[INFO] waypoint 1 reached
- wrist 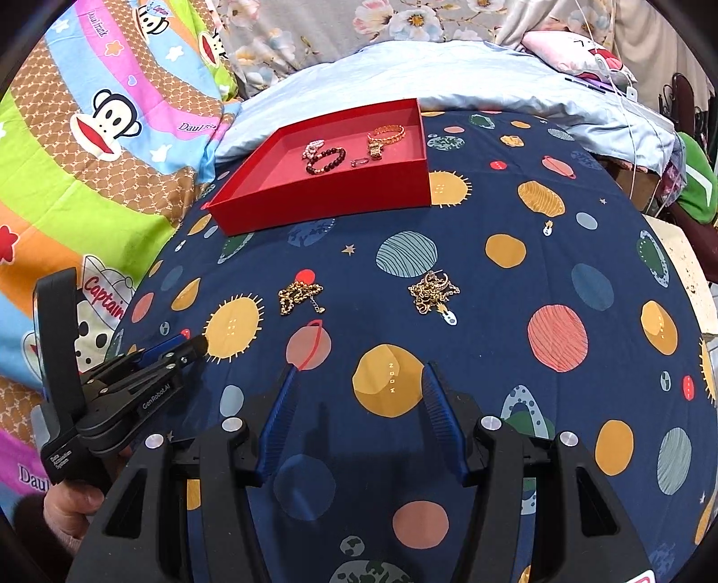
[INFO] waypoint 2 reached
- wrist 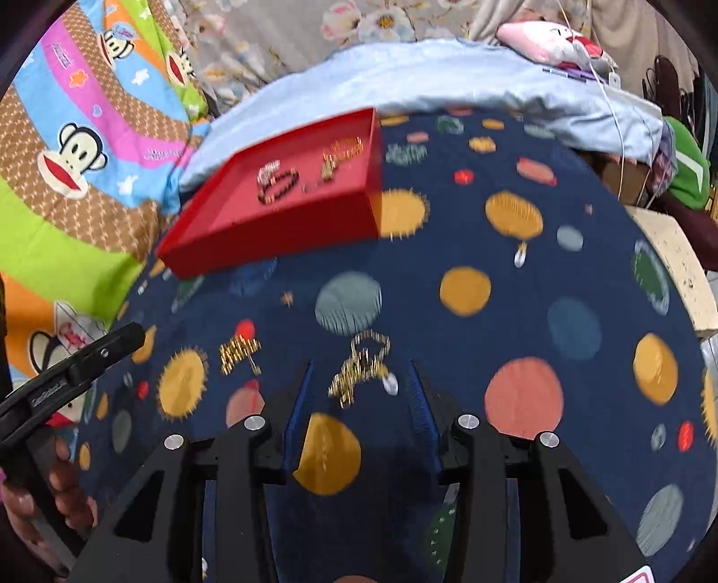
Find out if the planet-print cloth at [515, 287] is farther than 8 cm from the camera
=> yep
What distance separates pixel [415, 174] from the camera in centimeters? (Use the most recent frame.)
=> 26.4
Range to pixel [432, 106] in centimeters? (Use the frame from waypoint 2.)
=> 36.1
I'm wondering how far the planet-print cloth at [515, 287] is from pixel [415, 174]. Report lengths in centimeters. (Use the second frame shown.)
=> 16.5
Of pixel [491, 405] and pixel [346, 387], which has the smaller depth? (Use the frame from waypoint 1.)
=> pixel [491, 405]
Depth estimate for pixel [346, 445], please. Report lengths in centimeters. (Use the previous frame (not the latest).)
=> 14.7
